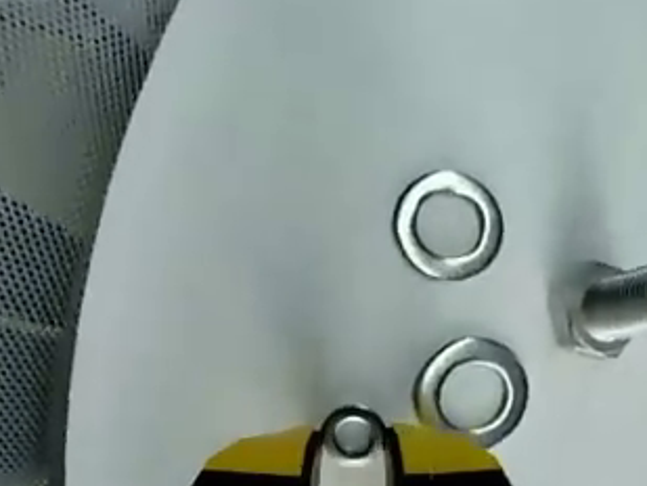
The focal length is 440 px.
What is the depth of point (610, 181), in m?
0.143
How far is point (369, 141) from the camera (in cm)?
14.8
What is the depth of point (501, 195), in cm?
14.3
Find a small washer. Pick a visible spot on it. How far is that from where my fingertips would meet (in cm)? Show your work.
Where the fingertips would meet: pixel (369, 412), depth: about 12.8 cm
Small washer: pixel (442, 269), depth: about 13.6 cm
Ahead = object depth - fingertip depth = 13.6 - 12.8 = 0.8 cm
Right of the fingertips: about 2.3 cm
Down from the fingertips: about -4.4 cm
Total distance = sqrt(ahead^2 + right^2 + down^2) = sqrt(0.8^2 + 2.3^2 + (-4.4)^2) = 5.0 cm
